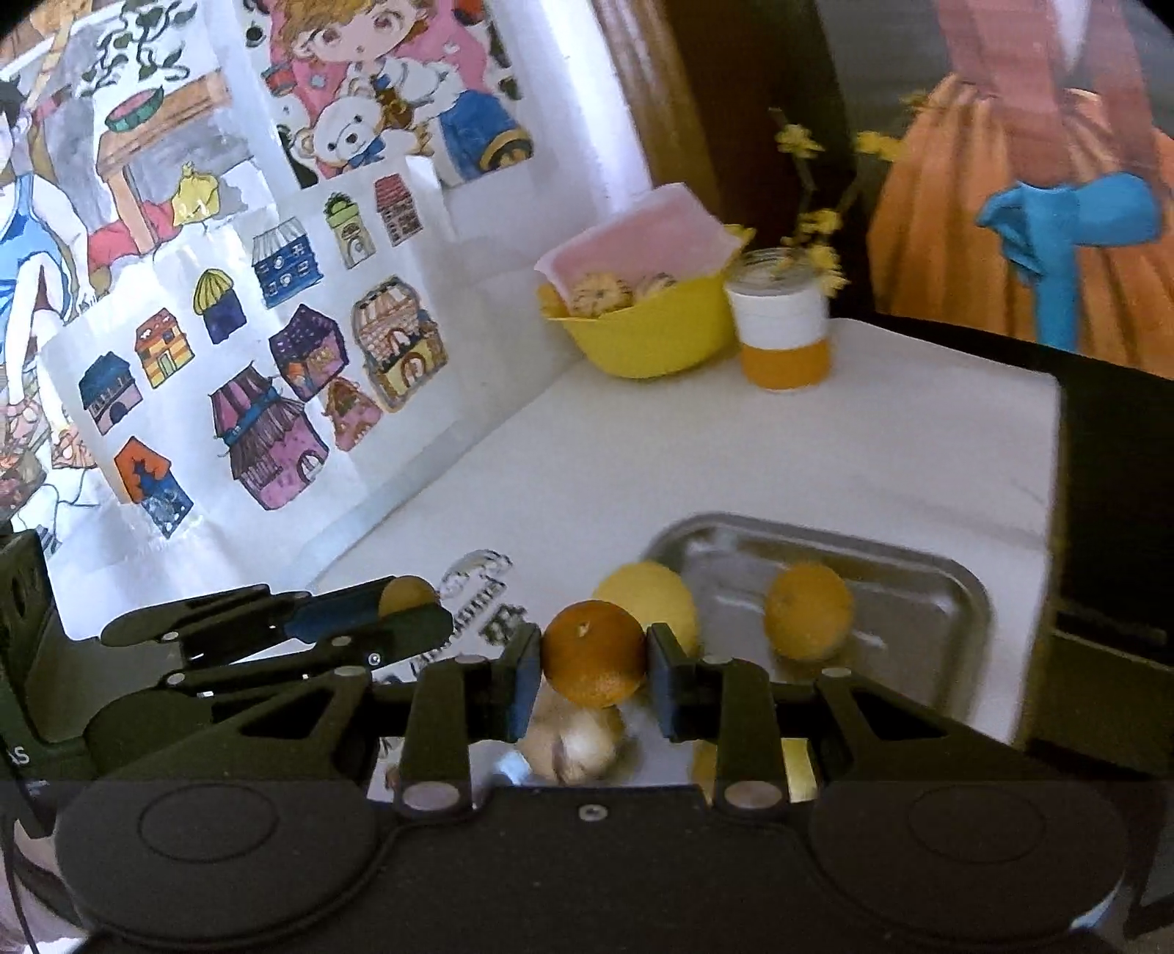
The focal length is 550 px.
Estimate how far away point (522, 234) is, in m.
0.507
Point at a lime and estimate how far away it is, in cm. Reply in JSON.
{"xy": [406, 594], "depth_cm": 21.1}
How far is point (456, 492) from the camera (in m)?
0.472
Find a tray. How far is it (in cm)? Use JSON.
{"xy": [916, 580], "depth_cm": 25.3}
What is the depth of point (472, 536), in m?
0.419
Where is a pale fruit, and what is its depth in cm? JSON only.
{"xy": [575, 743], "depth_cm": 22.3}
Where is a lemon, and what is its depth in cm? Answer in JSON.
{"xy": [654, 594], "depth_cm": 25.8}
